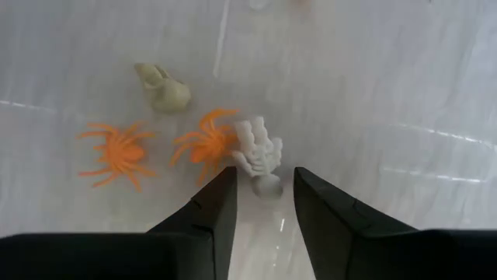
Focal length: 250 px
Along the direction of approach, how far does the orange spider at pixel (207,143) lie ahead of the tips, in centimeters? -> 0.8 cm
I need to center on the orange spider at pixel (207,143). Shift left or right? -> left
